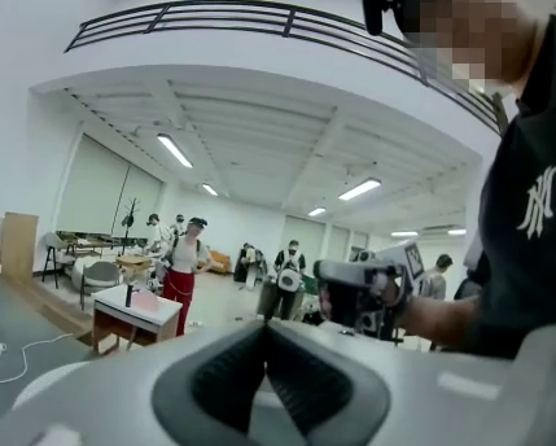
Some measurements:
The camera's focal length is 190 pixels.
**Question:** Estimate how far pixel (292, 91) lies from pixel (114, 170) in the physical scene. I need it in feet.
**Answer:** 13.9 feet

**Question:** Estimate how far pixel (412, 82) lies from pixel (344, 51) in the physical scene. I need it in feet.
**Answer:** 2.4 feet

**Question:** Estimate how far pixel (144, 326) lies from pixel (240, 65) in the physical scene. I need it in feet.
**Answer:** 6.6 feet

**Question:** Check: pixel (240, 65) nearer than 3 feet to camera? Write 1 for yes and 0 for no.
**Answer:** 0

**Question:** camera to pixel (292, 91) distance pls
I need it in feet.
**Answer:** 4.5 feet

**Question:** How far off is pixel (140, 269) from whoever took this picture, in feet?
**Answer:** 10.9 feet

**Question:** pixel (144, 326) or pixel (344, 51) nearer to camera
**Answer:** pixel (144, 326)

